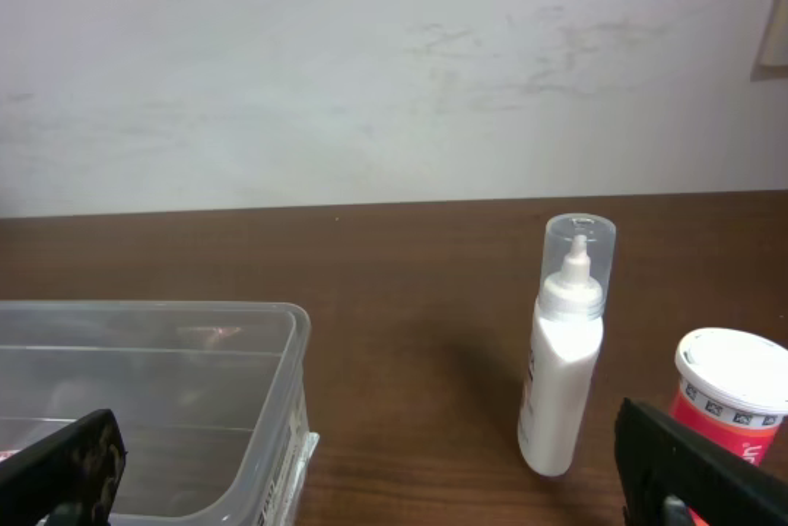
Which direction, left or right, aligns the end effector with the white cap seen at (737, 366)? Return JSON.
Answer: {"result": "right"}
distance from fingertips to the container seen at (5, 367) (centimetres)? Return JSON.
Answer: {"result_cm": 33.5}
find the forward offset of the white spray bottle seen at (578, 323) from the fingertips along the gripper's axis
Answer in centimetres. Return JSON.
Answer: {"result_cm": 11.7}
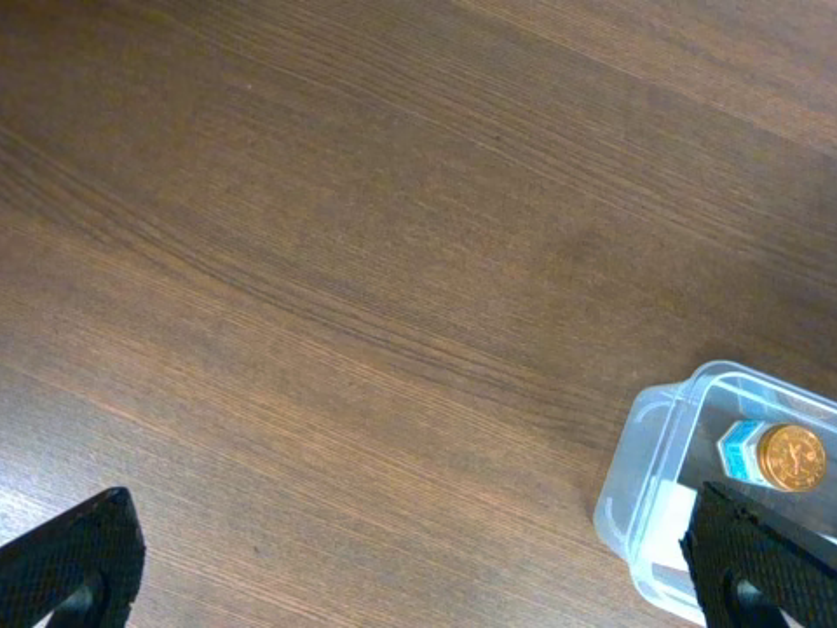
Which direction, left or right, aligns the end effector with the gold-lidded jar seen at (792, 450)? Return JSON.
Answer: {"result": "right"}
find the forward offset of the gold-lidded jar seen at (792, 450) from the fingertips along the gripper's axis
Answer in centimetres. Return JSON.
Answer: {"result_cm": 19.9}
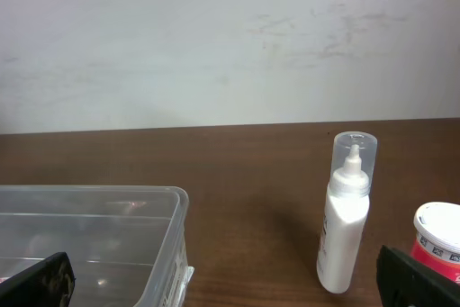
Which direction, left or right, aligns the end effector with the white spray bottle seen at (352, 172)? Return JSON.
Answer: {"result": "right"}
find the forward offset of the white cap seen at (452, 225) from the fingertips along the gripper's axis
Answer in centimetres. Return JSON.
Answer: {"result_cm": 8.1}
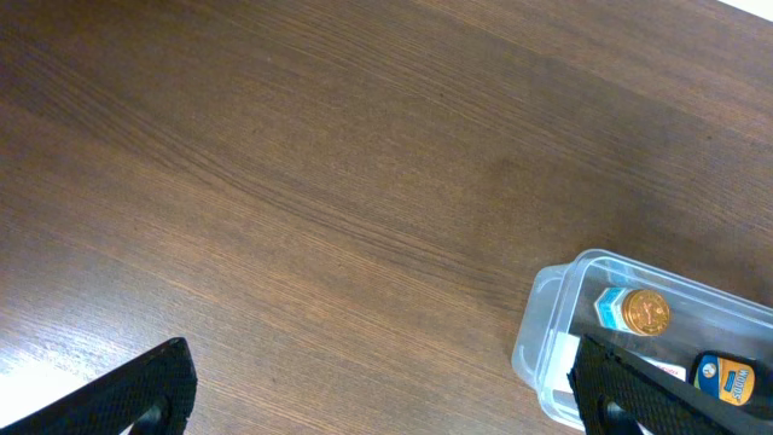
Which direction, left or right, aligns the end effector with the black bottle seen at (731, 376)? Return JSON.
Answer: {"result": "right"}
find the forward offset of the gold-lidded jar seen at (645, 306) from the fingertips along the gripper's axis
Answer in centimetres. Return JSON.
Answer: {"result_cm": 20.1}
